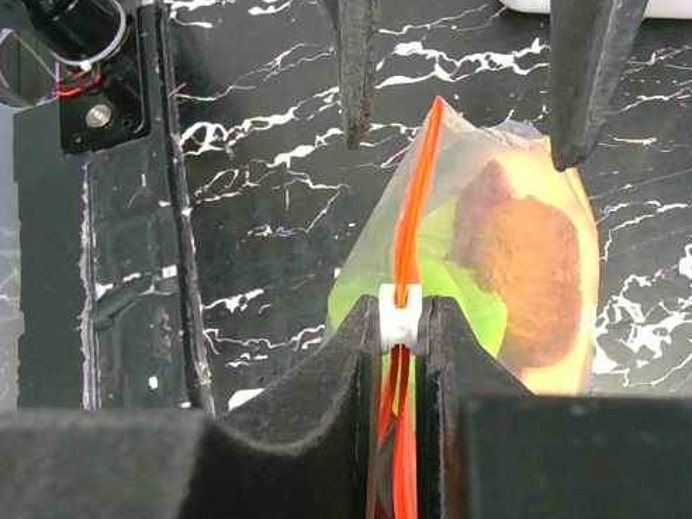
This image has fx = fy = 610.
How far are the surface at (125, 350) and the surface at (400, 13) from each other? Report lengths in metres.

0.314 m

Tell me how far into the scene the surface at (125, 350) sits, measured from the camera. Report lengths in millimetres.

438 mm

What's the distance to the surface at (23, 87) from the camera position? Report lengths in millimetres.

536 mm

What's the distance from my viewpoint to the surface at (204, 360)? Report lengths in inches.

16.6 in

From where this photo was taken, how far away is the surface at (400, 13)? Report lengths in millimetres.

462 mm

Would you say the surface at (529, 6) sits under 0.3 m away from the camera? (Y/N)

N

